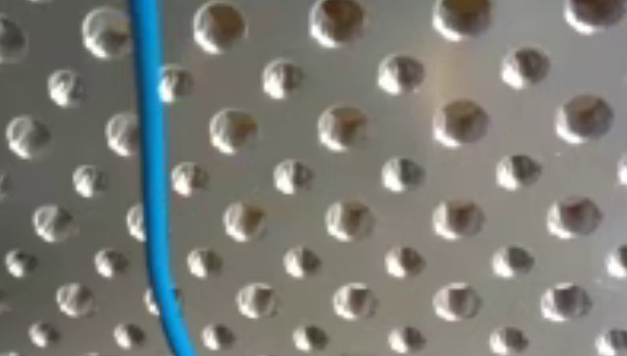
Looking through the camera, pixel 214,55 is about 6.6 inches away.
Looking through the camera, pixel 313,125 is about 6.8 inches away.
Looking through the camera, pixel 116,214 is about 7.4 inches away.
